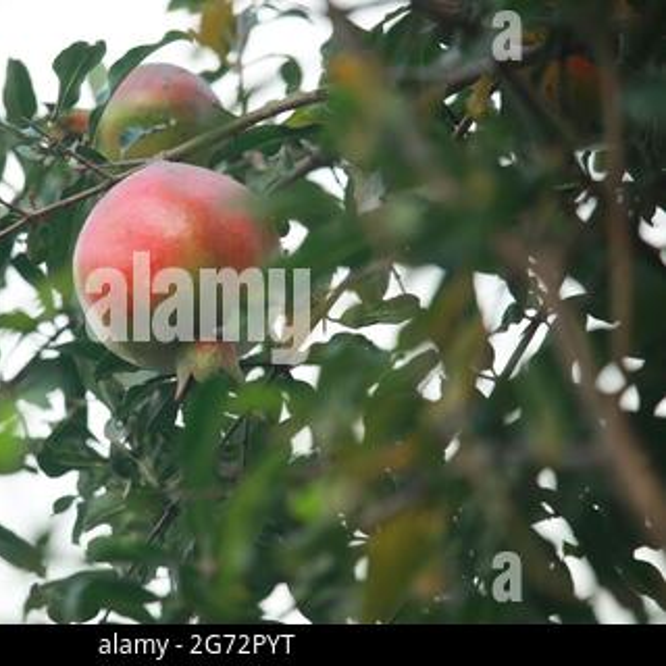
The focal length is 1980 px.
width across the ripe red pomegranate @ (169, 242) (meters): 0.087
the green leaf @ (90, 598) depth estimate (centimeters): 70.2
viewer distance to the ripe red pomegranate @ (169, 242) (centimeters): 83.0
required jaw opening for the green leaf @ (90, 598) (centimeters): 1.8
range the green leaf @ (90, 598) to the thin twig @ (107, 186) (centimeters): 24.8
